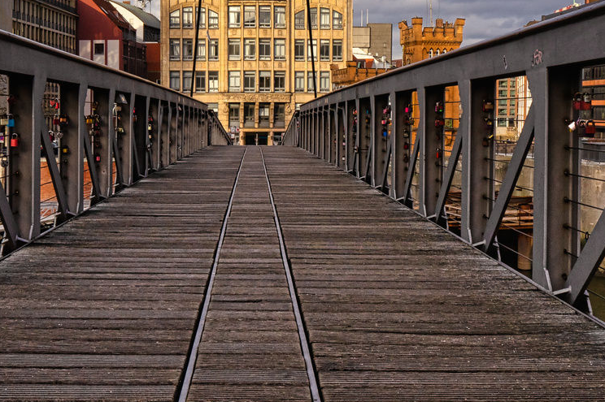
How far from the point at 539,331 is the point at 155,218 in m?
5.70

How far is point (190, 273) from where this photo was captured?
629 cm

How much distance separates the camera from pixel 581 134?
18.2 ft

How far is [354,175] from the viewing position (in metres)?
15.8

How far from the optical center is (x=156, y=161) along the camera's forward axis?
16.9 metres

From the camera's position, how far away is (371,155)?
13574 millimetres

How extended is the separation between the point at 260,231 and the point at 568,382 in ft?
16.6

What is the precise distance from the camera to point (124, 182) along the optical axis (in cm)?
1301

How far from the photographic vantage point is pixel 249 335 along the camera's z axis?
4553 mm

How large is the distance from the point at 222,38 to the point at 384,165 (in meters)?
62.1

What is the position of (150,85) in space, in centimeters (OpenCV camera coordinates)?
(-302, -229, 1538)

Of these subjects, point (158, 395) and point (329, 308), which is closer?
point (158, 395)

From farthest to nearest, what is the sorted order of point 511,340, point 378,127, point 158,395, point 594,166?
point 594,166 → point 378,127 → point 511,340 → point 158,395

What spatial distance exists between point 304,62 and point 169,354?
71340mm

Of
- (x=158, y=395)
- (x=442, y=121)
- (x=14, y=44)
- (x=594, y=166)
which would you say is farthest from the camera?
(x=594, y=166)

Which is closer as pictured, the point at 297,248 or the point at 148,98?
the point at 297,248

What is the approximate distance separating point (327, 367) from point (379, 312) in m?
1.19

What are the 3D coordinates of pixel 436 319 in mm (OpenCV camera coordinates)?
(816, 722, 4973)

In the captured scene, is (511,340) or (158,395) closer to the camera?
(158,395)

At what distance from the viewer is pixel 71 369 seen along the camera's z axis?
3906 millimetres

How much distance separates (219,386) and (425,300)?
7.11ft

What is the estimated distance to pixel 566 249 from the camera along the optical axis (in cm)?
576

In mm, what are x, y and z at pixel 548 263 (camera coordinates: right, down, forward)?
(1730, 433, 5729)
